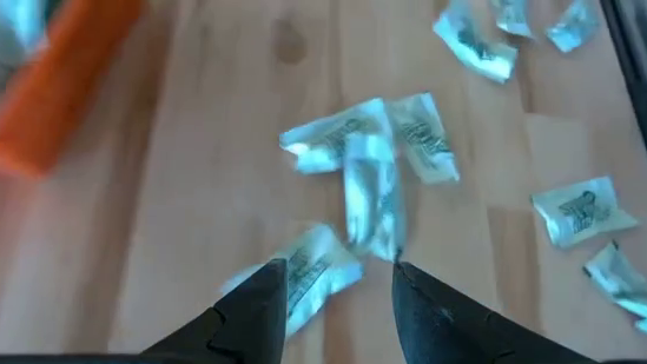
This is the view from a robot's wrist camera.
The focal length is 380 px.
Operator: Estimate the distance from the fingertips to the orange bin @ (18, 143). Measure in centimeters.
Robot: That's about 12.6 cm.
